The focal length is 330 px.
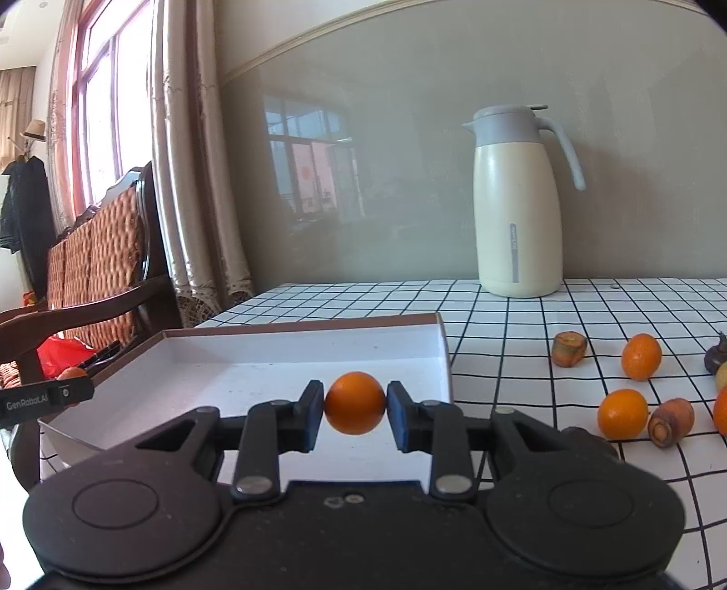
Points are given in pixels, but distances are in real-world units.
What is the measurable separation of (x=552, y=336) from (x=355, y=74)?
56.0cm

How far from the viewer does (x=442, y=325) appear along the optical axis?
0.278 m

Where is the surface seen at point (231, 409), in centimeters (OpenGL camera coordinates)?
(-10.8, -8.8, -26.9)

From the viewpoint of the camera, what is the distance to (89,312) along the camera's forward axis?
0.553 metres

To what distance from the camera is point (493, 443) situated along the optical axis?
8.1cm

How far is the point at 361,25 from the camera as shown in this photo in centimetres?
48.8

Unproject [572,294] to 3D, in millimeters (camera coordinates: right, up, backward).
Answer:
(300, 18, -403)

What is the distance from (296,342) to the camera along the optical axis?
333mm

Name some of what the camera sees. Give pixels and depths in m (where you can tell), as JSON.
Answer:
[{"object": "checked tabletop", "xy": [500, 317], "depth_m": 0.379}, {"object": "shallow white box", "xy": [255, 359], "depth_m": 0.349}, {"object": "cream thermos jug", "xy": [518, 204], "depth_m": 0.386}, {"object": "carrot stub", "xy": [671, 422]}]

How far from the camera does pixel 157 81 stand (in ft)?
1.846

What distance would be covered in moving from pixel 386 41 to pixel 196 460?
68.0cm

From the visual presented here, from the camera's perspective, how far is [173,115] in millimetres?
575

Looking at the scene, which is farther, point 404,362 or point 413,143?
point 413,143

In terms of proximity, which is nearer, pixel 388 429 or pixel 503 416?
pixel 503 416

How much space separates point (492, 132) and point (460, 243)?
214 mm

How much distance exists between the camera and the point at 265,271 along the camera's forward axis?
0.769m

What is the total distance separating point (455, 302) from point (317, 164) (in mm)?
390

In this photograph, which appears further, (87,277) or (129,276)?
(87,277)
